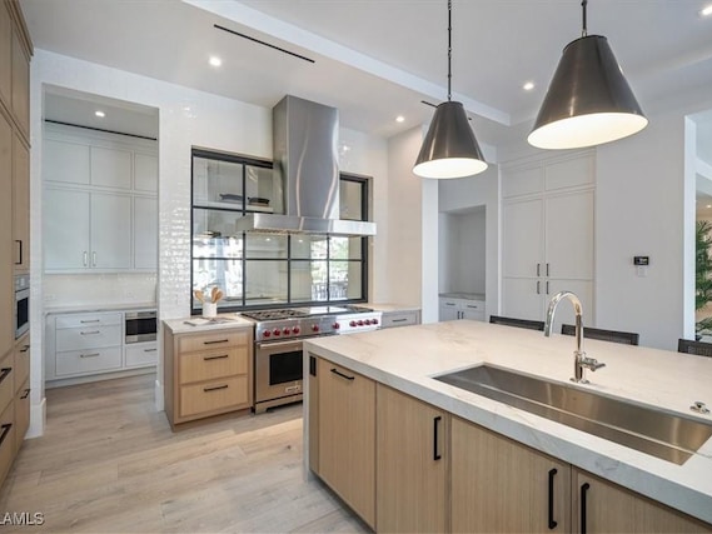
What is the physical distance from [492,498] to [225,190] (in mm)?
3461

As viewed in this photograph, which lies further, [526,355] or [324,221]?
[324,221]

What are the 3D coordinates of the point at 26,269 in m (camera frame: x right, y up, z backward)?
(-2.27, -0.02, -2.57)

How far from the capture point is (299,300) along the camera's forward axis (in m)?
4.21

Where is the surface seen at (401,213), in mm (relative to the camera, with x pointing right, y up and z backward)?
(530, 631, -4361)

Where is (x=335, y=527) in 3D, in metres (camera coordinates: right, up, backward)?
(-0.10, -1.28, -1.83)

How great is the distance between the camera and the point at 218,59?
9.32ft

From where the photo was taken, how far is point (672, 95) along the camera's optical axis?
3.32m

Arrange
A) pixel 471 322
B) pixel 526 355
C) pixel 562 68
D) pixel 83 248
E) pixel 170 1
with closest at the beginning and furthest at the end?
1. pixel 562 68
2. pixel 526 355
3. pixel 170 1
4. pixel 471 322
5. pixel 83 248

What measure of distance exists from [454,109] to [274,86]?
200cm

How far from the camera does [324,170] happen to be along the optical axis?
3.71m

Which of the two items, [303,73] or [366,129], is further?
[366,129]

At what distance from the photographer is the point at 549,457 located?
1.01 metres

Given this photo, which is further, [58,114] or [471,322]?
[58,114]

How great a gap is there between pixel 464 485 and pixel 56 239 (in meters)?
4.82

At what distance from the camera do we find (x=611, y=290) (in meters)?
3.74

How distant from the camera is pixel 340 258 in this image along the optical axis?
4.50 m

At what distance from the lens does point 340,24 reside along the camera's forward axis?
103 inches

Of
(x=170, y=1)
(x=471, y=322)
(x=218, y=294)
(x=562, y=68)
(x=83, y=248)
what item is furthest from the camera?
(x=83, y=248)

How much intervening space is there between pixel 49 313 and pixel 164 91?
101 inches

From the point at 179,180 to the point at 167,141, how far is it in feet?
1.11

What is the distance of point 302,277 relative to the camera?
168 inches

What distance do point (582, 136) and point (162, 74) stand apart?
10.3 feet
